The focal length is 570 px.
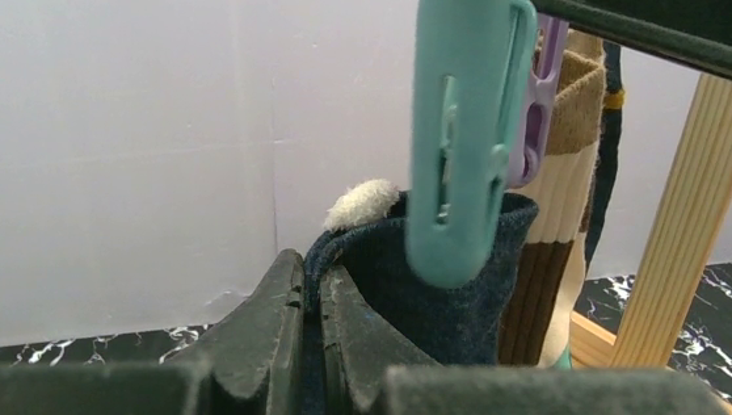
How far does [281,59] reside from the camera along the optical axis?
0.594m

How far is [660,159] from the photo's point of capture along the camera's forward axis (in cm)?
75.7

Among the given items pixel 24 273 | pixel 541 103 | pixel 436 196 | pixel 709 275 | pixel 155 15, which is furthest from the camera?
pixel 709 275

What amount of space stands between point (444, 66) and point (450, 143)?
0.051 ft

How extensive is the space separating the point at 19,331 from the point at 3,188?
191mm

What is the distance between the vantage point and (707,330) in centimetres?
72.4

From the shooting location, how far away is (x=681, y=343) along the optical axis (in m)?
0.703

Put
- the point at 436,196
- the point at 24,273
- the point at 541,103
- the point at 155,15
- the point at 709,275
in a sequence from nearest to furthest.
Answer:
the point at 436,196, the point at 541,103, the point at 155,15, the point at 24,273, the point at 709,275

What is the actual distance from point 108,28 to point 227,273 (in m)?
0.312

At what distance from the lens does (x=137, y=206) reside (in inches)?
24.63

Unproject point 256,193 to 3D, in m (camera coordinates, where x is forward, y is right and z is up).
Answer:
(0.654, -0.128, 0.016)

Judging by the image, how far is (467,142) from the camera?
0.369 ft

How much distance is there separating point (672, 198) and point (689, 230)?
1.15 inches

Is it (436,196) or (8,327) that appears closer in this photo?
(436,196)

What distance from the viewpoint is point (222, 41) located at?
1.874 ft

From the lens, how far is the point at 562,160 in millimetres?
174

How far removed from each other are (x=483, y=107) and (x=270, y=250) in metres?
0.602

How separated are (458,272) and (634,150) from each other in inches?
27.57

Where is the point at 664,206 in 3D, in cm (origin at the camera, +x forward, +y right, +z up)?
(51.0, 25.7, 0.1)

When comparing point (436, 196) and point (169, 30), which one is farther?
point (169, 30)

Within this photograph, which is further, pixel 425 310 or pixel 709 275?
pixel 709 275

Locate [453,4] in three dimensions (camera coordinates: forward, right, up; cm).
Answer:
(10.1, 1.5, 3.6)

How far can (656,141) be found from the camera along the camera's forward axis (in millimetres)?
743
